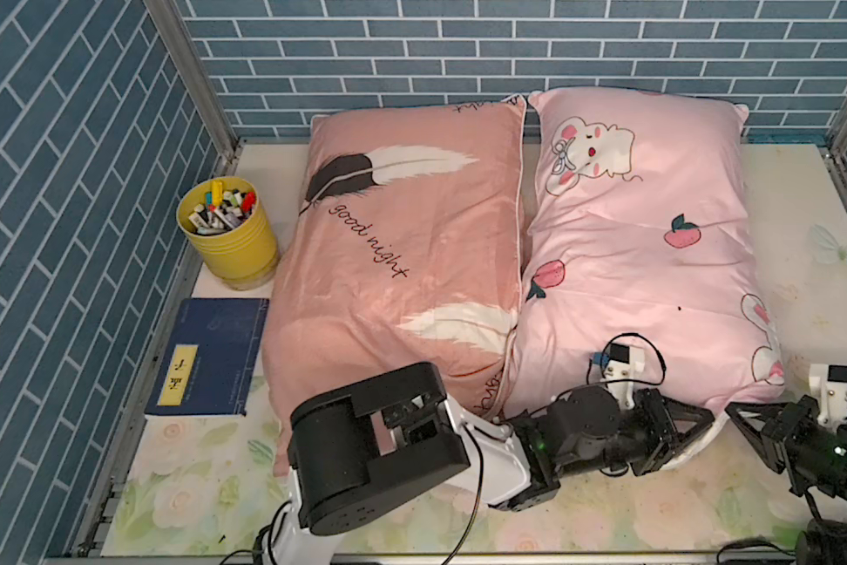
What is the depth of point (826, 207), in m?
1.160
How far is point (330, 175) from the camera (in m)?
1.067
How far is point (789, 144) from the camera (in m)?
1.252
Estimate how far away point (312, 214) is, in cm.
103.6
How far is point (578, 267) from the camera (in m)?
0.897
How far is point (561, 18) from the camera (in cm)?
106.5
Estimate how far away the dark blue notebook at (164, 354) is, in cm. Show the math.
Edges: (145, 412), (182, 297)
True span ≈ 17.6 cm
Span in the image = √((182 − 145)² + (412 − 297)²) = 121 px
Focal length ≈ 640 px
Distance from the camera = focal length × true span ÷ span in the image = 640 × 17.6 ÷ 121 = 93.1 cm
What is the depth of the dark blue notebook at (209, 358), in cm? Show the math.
Edges: (165, 348), (253, 367)
True span ≈ 13.4 cm
Span in the image = √((253 − 165)² + (367 − 348)²) = 90 px
Distance from the camera = focal length × true span ÷ span in the image = 640 × 13.4 ÷ 90 = 95.3 cm
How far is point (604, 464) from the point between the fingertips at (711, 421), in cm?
15.0
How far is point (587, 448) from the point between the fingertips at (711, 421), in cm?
19.9
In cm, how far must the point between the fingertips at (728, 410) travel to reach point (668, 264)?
21.9
